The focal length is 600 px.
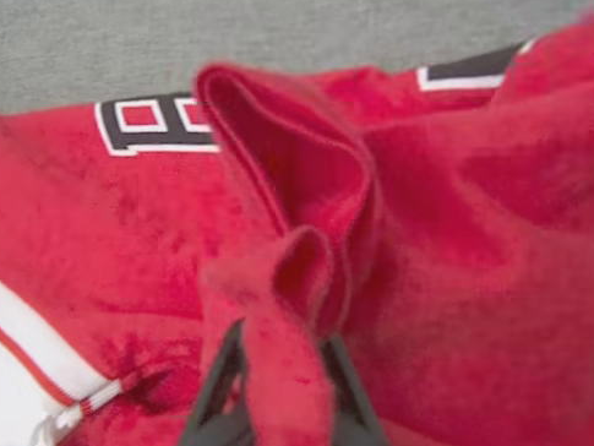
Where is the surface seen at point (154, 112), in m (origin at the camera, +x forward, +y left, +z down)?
(0.207, 0.048, -0.037)

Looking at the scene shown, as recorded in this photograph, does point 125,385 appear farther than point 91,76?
No

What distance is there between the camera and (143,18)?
0.227 meters

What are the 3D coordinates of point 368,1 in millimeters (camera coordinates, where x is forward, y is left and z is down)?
(199, -22, -68)

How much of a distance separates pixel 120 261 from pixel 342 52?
0.318 ft

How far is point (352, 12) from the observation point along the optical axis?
20.0cm

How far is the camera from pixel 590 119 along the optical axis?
0.128m

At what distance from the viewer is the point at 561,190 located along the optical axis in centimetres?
13.2

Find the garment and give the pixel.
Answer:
(496, 271)

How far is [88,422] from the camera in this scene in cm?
18.6

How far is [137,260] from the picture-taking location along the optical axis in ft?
0.633

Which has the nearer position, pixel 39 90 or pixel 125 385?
pixel 125 385

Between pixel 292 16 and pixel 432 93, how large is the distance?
0.063 m

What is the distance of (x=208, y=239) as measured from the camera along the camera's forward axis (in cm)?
18.9

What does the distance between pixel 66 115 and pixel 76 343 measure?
83 millimetres

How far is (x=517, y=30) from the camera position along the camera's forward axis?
181mm
